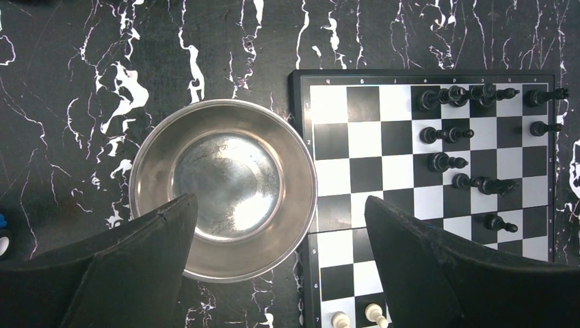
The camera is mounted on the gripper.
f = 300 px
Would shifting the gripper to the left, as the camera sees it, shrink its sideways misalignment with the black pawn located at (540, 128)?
no
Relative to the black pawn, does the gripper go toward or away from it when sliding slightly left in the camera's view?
away from
